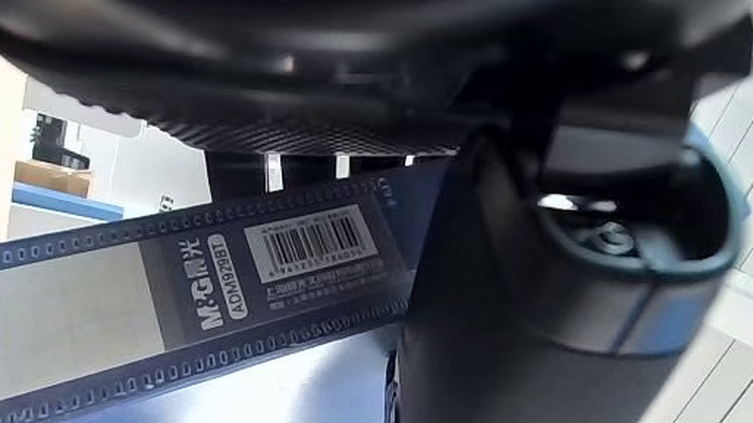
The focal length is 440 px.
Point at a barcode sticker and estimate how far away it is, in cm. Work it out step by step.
Location: (311, 243)
Endpoints: (252, 256), (367, 227)
Apparent size = sqrt((367 - 252)**2 + (256 - 227)**2) = 119 px
True size ~ 2.4 cm
Depth = focal length * true size / apparent size = 440 * 2.4 / 119 = 8.9 cm
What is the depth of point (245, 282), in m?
0.09
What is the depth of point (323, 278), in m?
0.09
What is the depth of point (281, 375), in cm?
8.5
